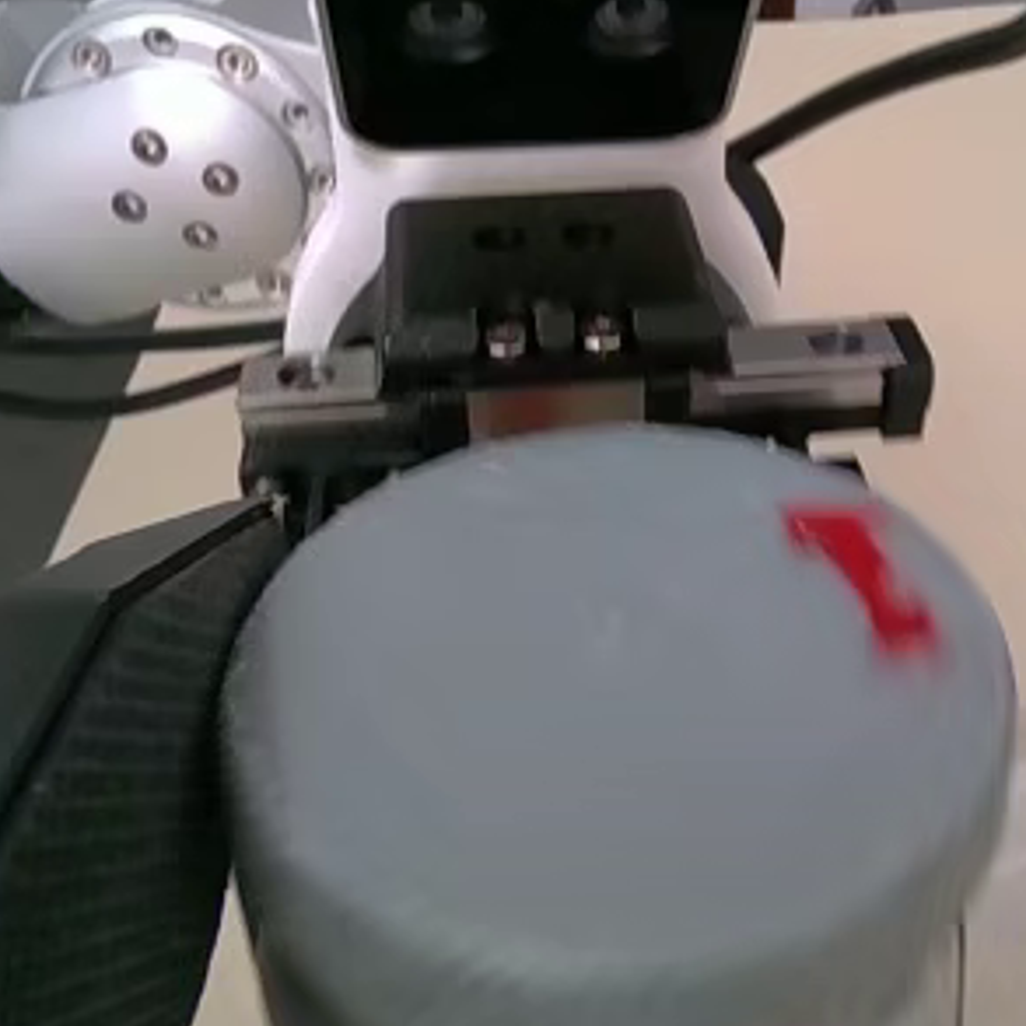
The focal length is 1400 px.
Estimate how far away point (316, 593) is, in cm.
9.0
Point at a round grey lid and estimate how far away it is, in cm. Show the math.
Pixel: (618, 744)
Endpoints: (229, 747), (1010, 747)
Size in the image = 1010 - 229 = 781 px
Physical size ≈ 4.5 cm
Depth = focal length * physical size / size in the image = 1400 * 4.5 / 781 = 8.1 cm
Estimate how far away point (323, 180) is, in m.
0.234
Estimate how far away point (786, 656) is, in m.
0.083
